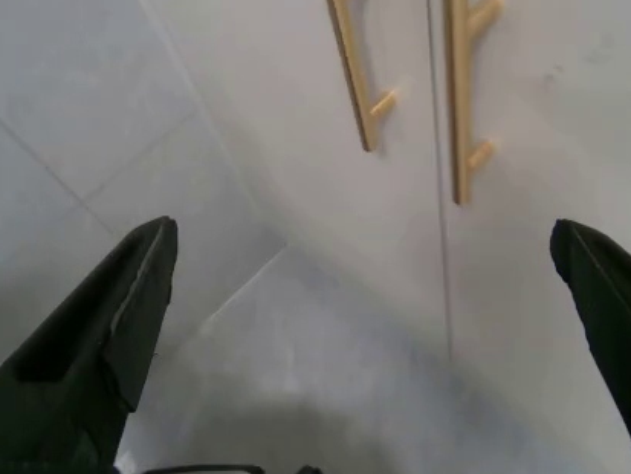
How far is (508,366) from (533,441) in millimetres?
259

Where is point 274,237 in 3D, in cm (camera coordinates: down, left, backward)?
(0.1, 8.3, -100.0)

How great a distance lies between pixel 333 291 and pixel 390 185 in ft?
1.747

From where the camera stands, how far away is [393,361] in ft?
2.790

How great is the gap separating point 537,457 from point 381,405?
243 mm

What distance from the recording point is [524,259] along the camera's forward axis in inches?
14.76

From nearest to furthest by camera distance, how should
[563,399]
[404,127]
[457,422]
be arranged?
[404,127], [563,399], [457,422]

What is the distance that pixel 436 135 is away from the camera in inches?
13.32

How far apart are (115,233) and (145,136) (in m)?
0.153

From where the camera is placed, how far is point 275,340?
0.931 m

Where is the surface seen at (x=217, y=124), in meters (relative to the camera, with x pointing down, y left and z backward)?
(-0.162, 0.141, -0.726)

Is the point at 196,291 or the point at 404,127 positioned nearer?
the point at 404,127

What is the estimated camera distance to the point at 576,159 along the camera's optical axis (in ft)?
0.867

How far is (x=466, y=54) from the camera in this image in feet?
0.768

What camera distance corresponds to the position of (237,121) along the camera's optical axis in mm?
644

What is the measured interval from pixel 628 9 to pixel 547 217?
15.8 centimetres

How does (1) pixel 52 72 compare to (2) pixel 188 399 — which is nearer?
(1) pixel 52 72

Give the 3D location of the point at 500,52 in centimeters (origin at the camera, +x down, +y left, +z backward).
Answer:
(-9.2, -9.2, -24.8)

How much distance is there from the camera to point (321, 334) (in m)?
0.914

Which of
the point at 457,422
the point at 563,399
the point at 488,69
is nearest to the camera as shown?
the point at 488,69

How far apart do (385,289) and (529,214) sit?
36.2cm

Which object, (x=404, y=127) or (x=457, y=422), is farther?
(x=457, y=422)

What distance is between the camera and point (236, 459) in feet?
2.724
